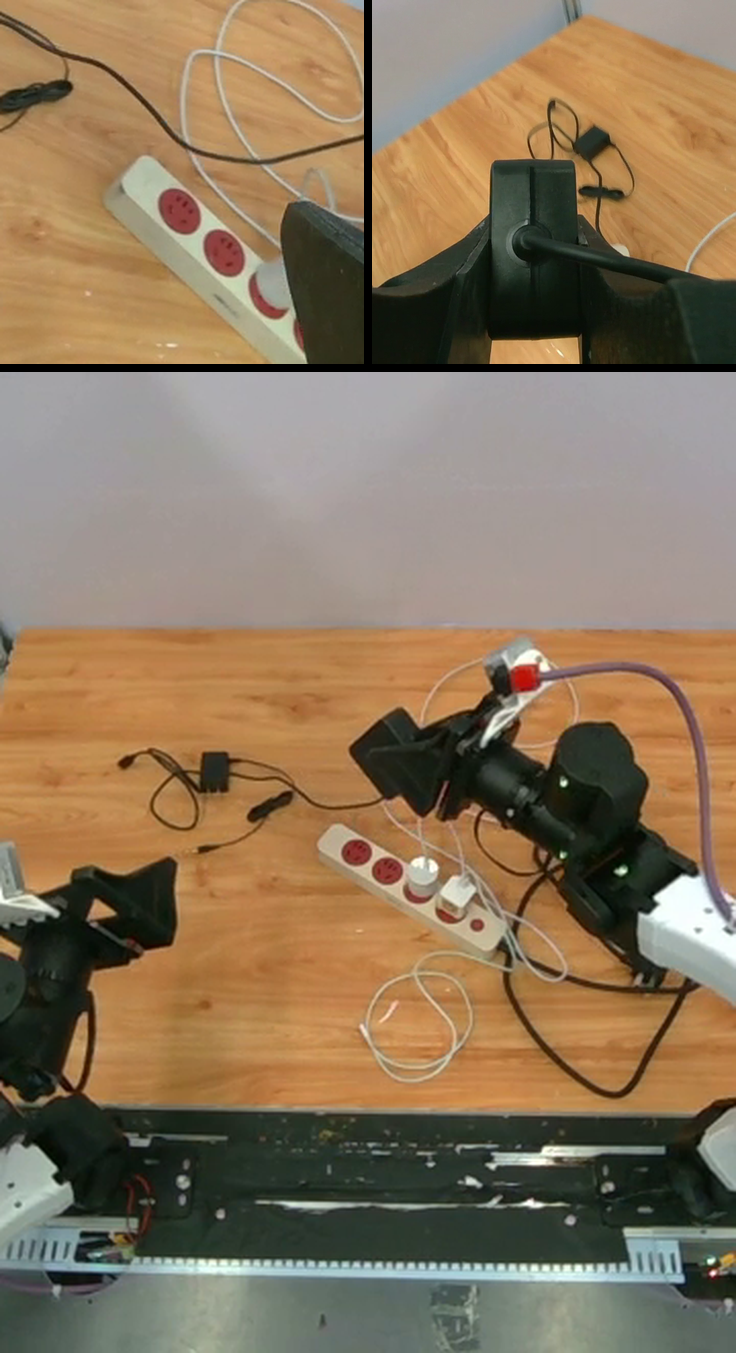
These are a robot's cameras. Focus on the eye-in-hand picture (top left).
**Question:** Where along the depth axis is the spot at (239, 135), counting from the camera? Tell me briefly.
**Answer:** Around 62.9 cm.

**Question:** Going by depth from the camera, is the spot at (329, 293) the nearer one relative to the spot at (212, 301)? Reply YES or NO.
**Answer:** YES.

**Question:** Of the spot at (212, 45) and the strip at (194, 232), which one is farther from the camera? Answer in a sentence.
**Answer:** It would be the spot at (212, 45).

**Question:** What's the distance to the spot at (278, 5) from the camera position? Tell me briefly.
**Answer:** About 78.8 cm.

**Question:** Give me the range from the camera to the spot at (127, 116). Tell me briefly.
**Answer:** Roughly 55.8 cm.

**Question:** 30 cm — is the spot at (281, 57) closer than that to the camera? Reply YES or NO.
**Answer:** NO.

